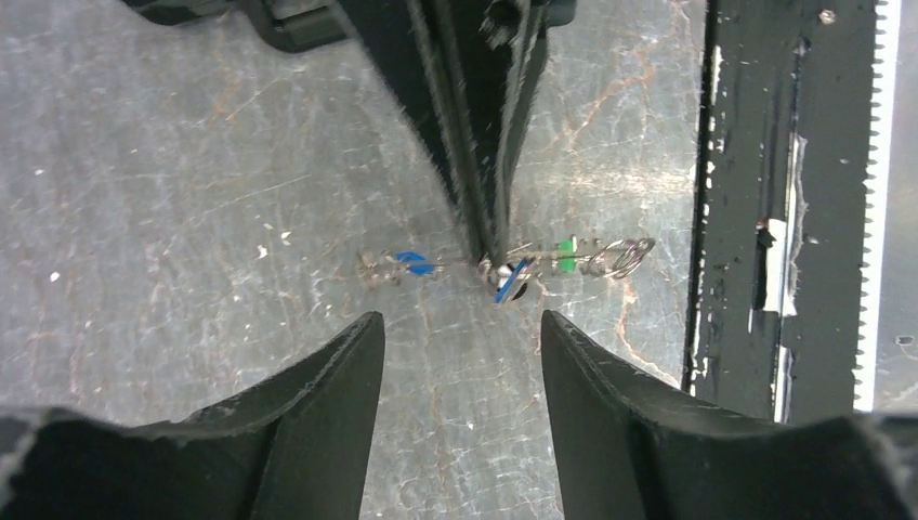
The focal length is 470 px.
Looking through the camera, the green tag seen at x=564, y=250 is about 37.1 cm away.
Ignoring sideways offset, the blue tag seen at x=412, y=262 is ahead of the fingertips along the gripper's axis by 16.3 cm.
